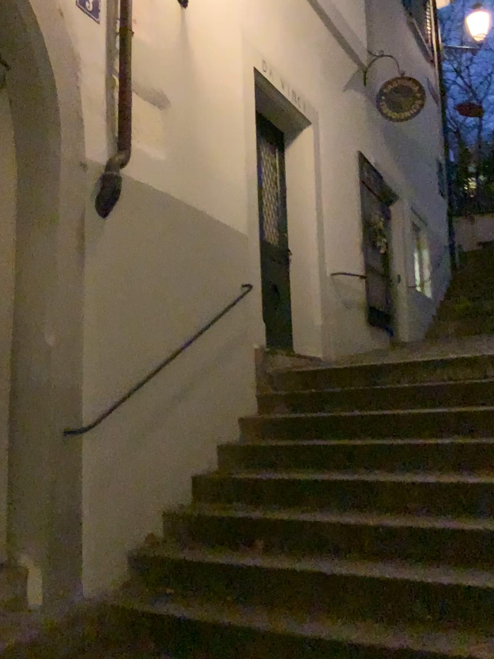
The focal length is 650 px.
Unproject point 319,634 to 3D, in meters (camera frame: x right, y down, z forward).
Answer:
(0.29, 1.25, 2.67)

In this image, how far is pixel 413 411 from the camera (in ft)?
13.8

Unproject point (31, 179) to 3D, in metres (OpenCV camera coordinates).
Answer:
(-1.13, -0.79, 3.39)

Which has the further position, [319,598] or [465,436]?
[465,436]

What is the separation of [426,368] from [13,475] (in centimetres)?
282

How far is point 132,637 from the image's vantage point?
298 centimetres

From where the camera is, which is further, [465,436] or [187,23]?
[187,23]

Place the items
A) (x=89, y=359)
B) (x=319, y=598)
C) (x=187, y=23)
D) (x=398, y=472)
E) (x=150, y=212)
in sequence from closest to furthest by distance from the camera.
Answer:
(x=319, y=598)
(x=89, y=359)
(x=398, y=472)
(x=150, y=212)
(x=187, y=23)

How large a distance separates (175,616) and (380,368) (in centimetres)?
246

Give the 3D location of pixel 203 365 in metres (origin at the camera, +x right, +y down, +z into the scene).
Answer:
(-0.29, 0.24, 4.26)

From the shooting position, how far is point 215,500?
152 inches

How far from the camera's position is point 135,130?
3856mm

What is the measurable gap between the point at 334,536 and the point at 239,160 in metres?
2.94

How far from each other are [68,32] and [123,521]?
8.54 ft

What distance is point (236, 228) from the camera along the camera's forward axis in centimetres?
489

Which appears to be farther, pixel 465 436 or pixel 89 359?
pixel 465 436

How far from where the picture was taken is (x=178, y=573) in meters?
3.36

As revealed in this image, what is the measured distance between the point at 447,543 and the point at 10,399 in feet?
7.21

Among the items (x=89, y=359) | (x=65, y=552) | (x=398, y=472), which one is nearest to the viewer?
(x=65, y=552)

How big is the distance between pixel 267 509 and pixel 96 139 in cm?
225

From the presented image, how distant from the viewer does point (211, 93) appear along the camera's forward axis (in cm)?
476

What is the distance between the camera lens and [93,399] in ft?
11.1

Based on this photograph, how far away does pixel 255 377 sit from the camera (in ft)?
16.2
